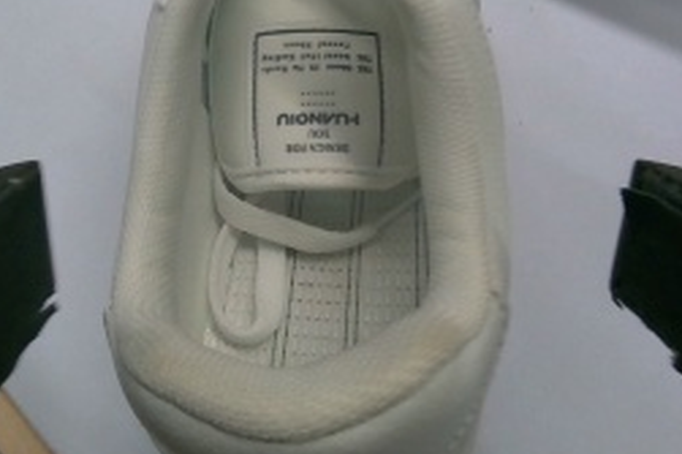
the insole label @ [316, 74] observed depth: 15.8 centimetres
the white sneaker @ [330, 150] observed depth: 15.4 centimetres
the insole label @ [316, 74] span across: 3.4 centimetres
